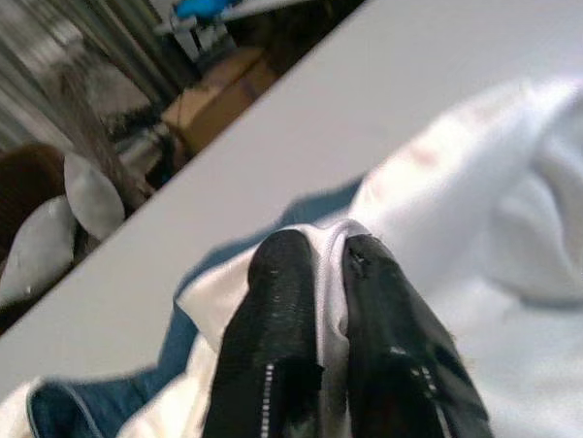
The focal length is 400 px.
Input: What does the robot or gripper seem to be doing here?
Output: It seems to be picking up or arranging a piece of fabric on a table.
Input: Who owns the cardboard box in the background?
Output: I can't tell from the photo who owns the box.
Input: How far from the camera would you say the spot at pixel <323, 393> is? Use a full sentence.
Output: Measured from the camera, the spot at pixel <323, 393> is 2.5 inches away.
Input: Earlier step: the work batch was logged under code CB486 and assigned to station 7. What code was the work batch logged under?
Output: CB486
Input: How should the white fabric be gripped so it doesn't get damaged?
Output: Gently, without yanking or snagging it
Input: Which is the far one, the cloth located at <331, 266> or the spot at pixel <32, 415>? Use a full sentence.
Output: Of the pair the cloth located at <331, 266> and the spot at pixel <32, 415>, the one farther out is the spot at pixel <32, 415>.
Input: Which is closest to the camera between the spot at pixel <275, 272> and the spot at pixel <101, 400>? Use a full sentence.
Output: In the comparison between the spot at pixel <275, 272> and the spot at pixel <101, 400>, the closer to the camera is the spot at pixel <275, 272>.
